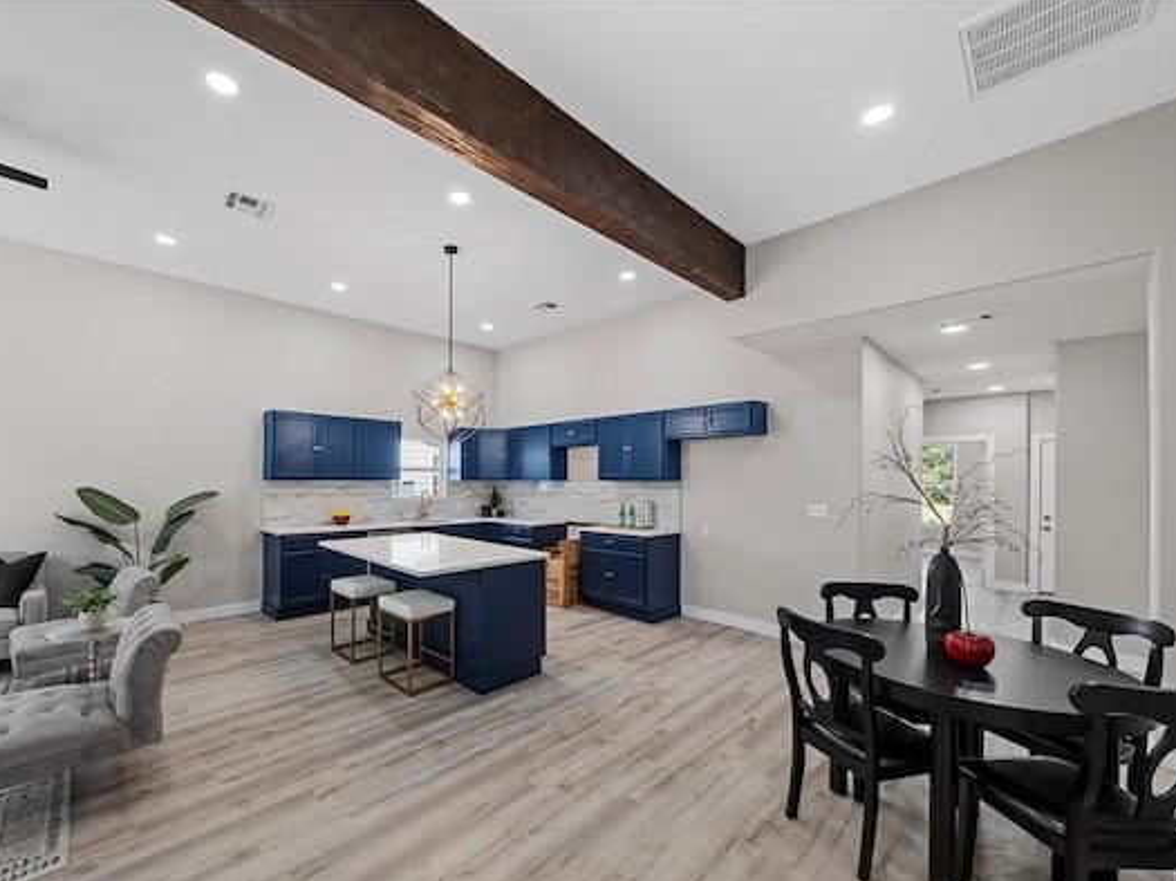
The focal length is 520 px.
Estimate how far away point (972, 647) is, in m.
2.061
